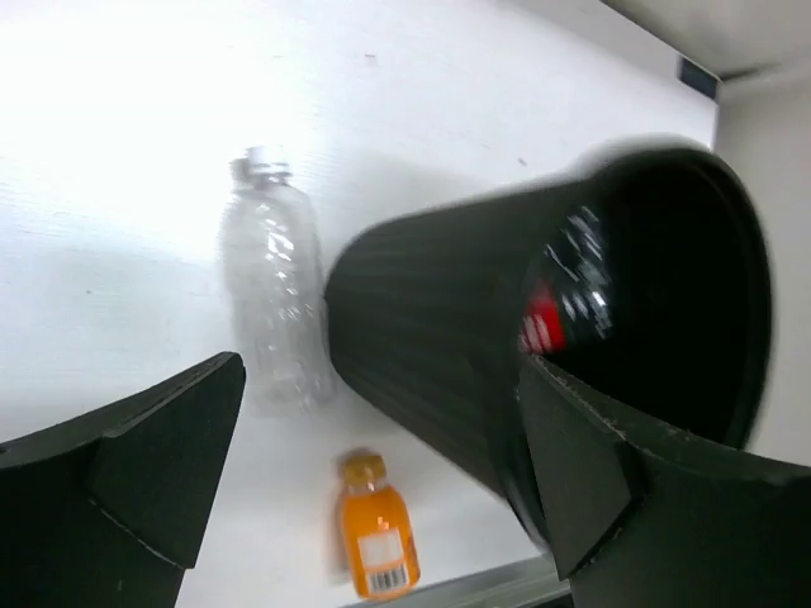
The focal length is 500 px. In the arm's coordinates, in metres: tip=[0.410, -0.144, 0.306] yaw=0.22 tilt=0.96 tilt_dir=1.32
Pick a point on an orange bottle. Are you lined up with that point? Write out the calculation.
Orange bottle: at (378, 538)
Going straight down, the gripper lands at: (192, 309)
Error right in the image ≈ 0.135 m
Error up in the image ≈ -0.202 m
Image right, in the arm's axes = (cos(yaw), sin(yaw)) = (cos(0.22), sin(0.22)) = (0.976, 0.218)
Image up, in the arm's axes = (-sin(yaw), cos(yaw)) = (-0.218, 0.976)
Move = error right · image right + error up · image up = 0.135 · (0.976, 0.218) + (-0.202) · (-0.218, 0.976) = (0.176, -0.168) m
Goal = tip + move = (0.410, -0.144) + (0.176, -0.168) = (0.586, -0.312) m
Length of the move = √(0.176² + (-0.168)²) = 0.243 m
Lined up (within 0.02 m)? 0.243 ≥ 0.02, so no
